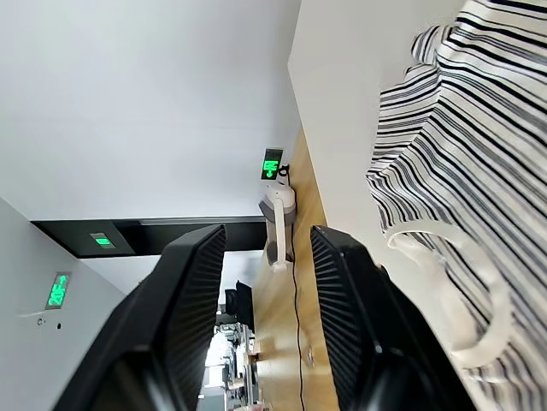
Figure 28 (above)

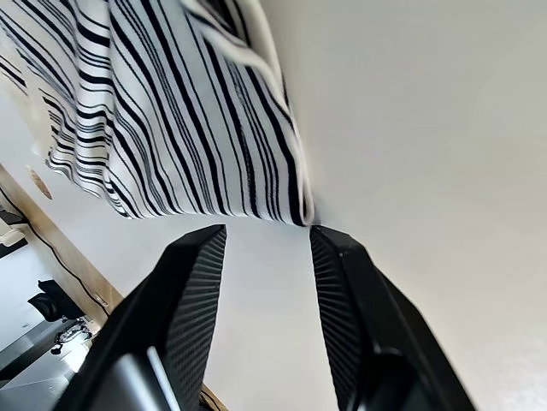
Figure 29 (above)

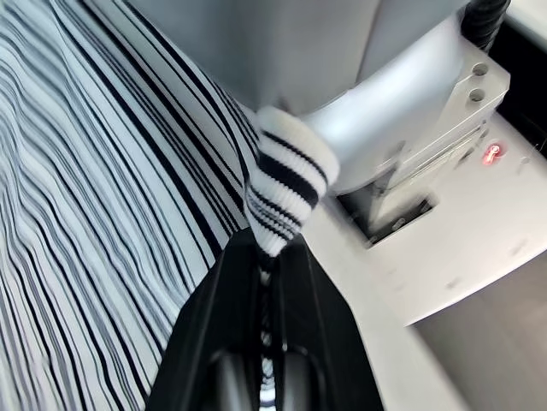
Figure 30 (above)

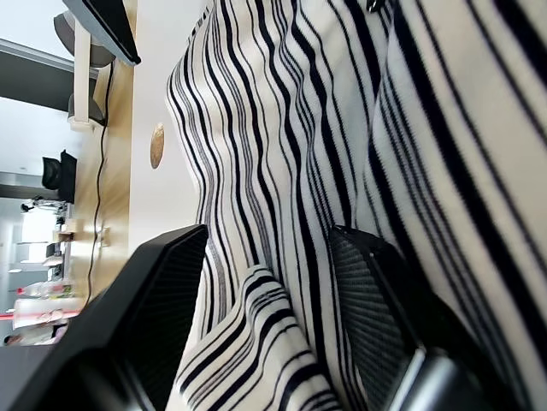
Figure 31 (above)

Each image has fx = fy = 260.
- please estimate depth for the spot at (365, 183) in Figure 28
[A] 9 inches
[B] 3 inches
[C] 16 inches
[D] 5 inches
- [C] 16 inches
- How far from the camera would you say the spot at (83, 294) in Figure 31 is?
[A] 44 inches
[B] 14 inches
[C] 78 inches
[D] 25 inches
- [D] 25 inches
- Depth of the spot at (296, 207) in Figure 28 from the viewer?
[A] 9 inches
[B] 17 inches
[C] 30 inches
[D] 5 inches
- [C] 30 inches
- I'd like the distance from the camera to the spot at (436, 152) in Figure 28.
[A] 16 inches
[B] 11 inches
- [B] 11 inches
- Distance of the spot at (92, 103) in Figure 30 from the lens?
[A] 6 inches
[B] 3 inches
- [A] 6 inches
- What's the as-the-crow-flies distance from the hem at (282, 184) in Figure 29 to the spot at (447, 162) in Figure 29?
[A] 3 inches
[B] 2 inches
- [B] 2 inches
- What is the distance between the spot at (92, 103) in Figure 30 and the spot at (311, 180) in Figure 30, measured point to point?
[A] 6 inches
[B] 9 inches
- [A] 6 inches
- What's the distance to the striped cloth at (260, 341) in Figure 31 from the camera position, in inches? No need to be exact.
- 4 inches
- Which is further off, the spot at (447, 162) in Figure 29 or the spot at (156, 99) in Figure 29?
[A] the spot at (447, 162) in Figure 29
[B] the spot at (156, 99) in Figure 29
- [B] the spot at (156, 99) in Figure 29
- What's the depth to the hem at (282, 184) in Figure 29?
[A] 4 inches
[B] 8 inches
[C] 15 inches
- [A] 4 inches
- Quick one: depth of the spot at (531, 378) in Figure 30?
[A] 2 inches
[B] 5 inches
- [B] 5 inches
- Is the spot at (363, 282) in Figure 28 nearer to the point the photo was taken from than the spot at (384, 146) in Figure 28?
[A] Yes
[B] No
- [A] Yes
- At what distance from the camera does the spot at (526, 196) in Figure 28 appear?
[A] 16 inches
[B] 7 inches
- [B] 7 inches
